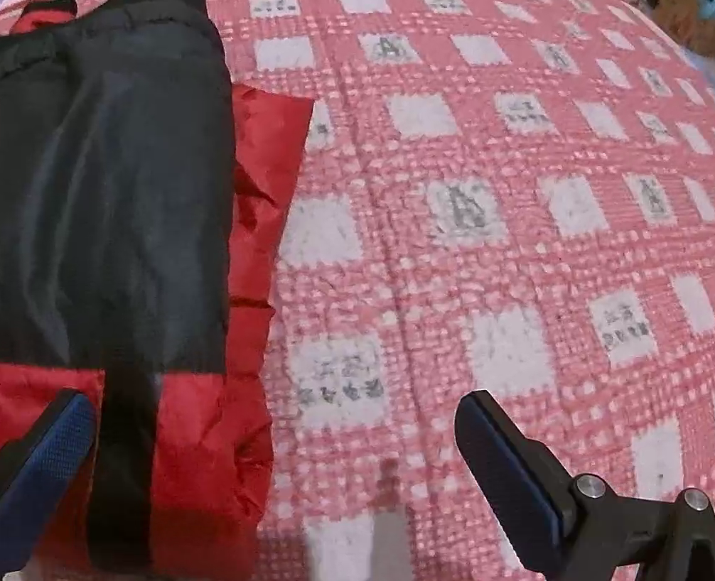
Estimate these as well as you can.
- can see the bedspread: Yes.
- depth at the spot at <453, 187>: 226 millimeters.
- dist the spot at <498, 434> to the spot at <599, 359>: 133 millimeters.
